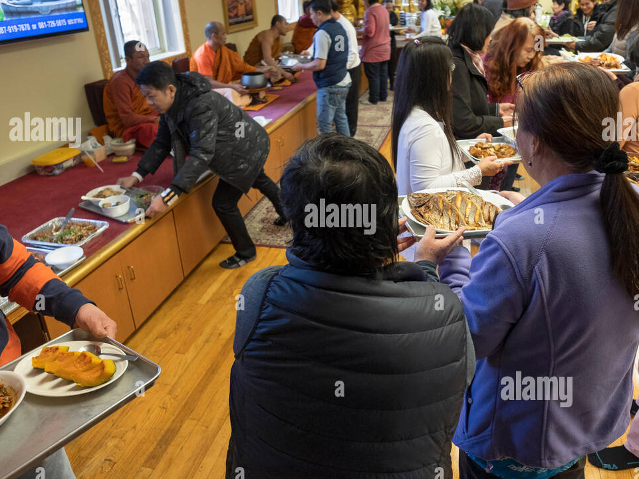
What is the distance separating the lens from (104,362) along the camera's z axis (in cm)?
122

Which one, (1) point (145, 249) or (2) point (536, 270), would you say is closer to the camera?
(2) point (536, 270)

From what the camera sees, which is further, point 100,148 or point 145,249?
point 100,148

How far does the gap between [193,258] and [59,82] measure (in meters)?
1.55

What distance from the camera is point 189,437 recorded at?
84.8 inches

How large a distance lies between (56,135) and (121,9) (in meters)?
1.38

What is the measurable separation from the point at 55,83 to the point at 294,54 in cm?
371

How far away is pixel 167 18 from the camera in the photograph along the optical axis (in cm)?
485

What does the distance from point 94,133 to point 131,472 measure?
2.63 m

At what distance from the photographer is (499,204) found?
174cm

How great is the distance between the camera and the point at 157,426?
222 cm

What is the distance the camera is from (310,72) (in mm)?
6587

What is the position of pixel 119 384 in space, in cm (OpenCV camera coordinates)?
(-48, 35, 122)

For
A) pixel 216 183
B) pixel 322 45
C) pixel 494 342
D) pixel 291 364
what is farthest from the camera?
pixel 322 45

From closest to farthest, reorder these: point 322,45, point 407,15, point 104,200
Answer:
point 104,200
point 322,45
point 407,15

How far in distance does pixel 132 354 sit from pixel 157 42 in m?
4.23

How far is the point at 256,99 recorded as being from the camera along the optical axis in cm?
498

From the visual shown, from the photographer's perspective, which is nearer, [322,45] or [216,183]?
[216,183]

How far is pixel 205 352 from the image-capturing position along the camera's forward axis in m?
2.67

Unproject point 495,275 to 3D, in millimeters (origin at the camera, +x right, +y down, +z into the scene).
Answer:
(353, 72, 995)

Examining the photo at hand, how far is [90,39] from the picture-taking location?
3775 mm

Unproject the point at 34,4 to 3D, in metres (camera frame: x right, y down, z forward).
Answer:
(-1.77, -1.46, 3.24)

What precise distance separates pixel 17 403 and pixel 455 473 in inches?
60.2
